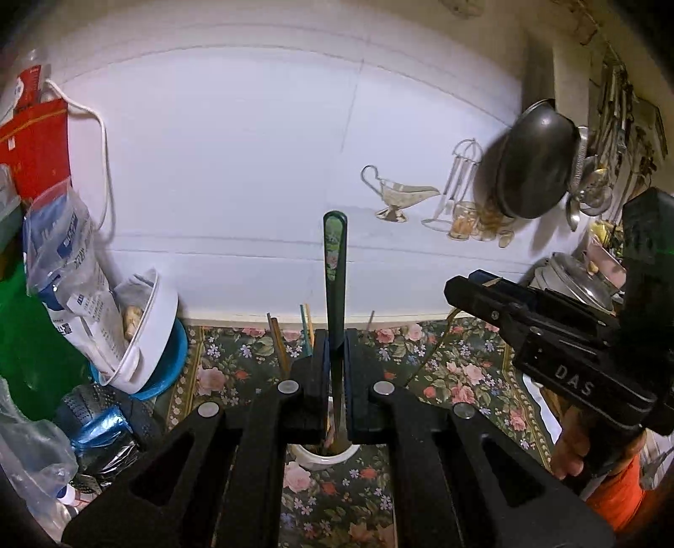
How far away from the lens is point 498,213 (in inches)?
16.40

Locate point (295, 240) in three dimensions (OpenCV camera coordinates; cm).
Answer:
(-6.2, -4.7, 37.8)

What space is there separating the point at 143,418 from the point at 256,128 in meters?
0.425

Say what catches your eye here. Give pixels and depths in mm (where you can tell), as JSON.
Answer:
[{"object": "dark wok", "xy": [531, 165], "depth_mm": 276}, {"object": "red box", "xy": [38, 148]}, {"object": "white bowl", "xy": [156, 329], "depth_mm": 250}, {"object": "dark green utensil handle", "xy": [335, 270]}, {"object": "white cup", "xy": [308, 458], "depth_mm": 234}, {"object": "lidded pot", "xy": [581, 287]}]

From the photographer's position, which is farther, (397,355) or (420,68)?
(397,355)

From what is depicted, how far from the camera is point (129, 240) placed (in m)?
0.308

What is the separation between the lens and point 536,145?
0.254 m

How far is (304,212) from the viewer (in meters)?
0.352

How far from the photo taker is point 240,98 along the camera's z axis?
239 millimetres

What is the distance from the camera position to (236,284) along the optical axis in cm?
40.5

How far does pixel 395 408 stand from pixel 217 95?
1.101 ft

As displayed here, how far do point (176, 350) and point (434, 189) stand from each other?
18.79 inches

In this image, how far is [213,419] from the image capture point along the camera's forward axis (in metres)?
0.062

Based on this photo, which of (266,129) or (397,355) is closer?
(266,129)

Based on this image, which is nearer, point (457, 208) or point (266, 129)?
point (266, 129)

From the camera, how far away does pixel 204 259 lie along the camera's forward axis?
1.189 feet

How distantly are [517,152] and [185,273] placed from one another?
1.776 ft

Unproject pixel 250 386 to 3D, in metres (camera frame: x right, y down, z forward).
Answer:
(-0.143, 0.187, 0.379)
